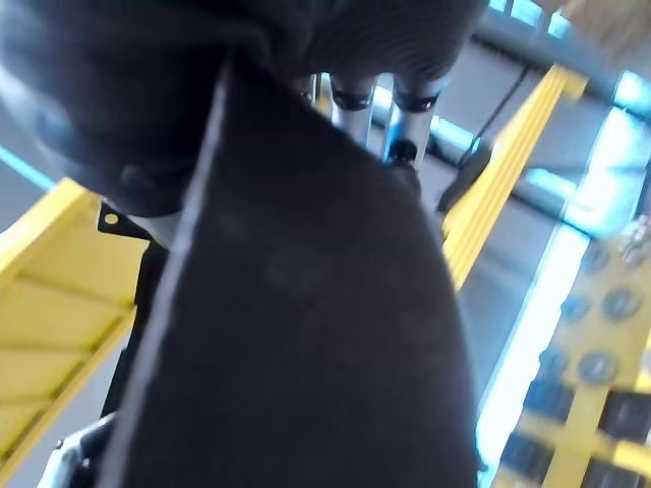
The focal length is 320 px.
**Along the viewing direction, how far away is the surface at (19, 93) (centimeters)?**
6.5 centimeters

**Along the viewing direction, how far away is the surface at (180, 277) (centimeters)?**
6.4 centimeters

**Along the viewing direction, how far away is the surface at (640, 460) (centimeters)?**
44.6 centimeters

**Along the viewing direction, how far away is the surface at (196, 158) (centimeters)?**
7.6 centimeters

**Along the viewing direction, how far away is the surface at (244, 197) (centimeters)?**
6.6 centimeters

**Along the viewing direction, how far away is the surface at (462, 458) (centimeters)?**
6.3 centimeters

